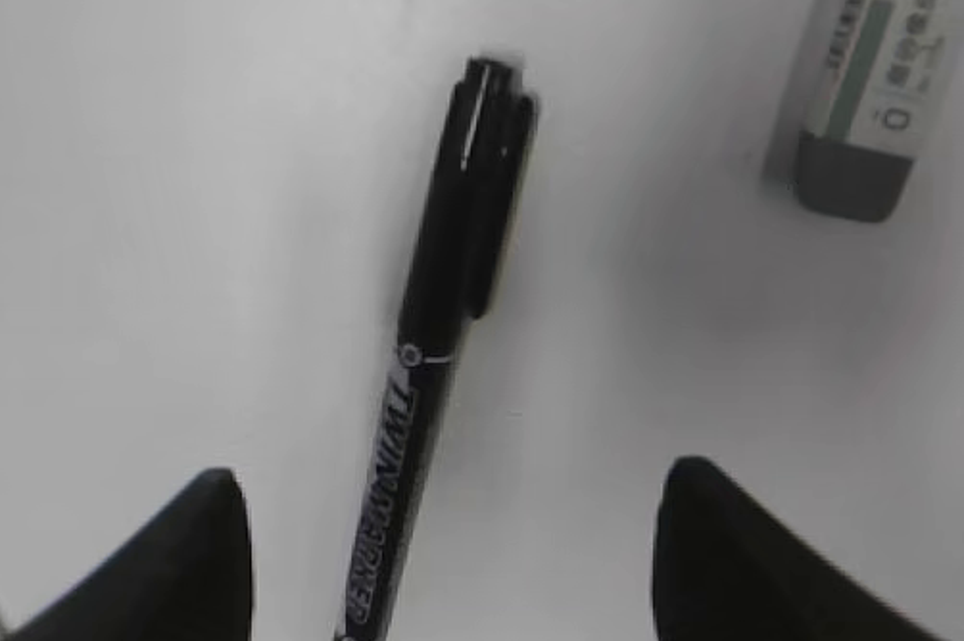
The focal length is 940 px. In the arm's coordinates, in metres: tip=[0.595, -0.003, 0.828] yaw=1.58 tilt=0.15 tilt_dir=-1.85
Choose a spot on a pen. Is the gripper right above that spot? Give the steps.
Pen: pixel (484, 144)
Spot straight below the gripper: (491, 376)
Error right in the image ≈ -0.002 m
Error up in the image ≈ 0.042 m
Image right, in the arm's axes = (cos(yaw), sin(yaw)) = (cos(1.58), sin(1.58)) = (-0.009, 1.000)
Image up, in the arm's axes = (-sin(yaw), cos(yaw)) = (-1.000, -0.009)
Move = error right × image right + error up × image up = -0.002 × (-0.009, 1.000) + 0.042 × (-1.000, -0.009) = (-0.042, -0.002) m
Target = tip + move = (0.595, -0.003) + (-0.042, -0.002) = (0.553, -0.005) m
Length of the move = √((-0.042)² + (-0.002)²) = 0.042 m
Lined up (within 0.02 m)? 0.042 ≥ 0.02, so no
